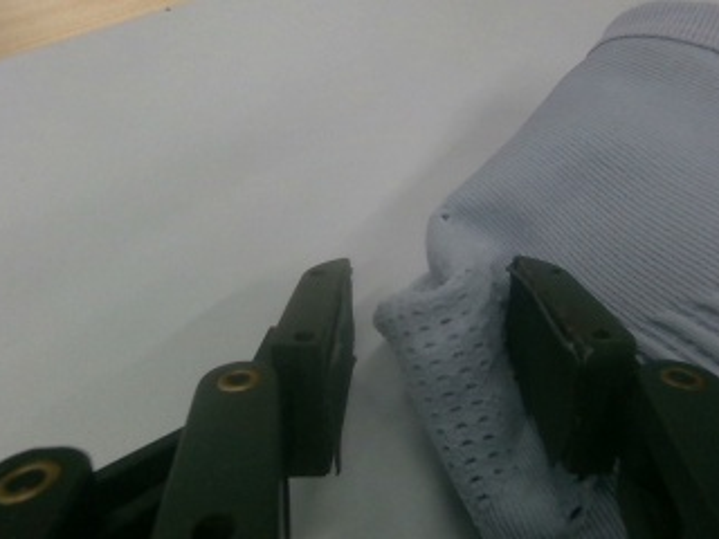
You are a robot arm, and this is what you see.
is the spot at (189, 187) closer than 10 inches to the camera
Yes

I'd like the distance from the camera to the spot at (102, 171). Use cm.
It's 13.6 centimetres away.

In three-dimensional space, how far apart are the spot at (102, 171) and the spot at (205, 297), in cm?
approx 5.0 centimetres

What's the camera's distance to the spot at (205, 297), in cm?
The spot at (205, 297) sits about 11.9 centimetres away.

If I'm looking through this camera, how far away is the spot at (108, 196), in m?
Around 0.132 metres.

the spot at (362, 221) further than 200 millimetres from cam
No

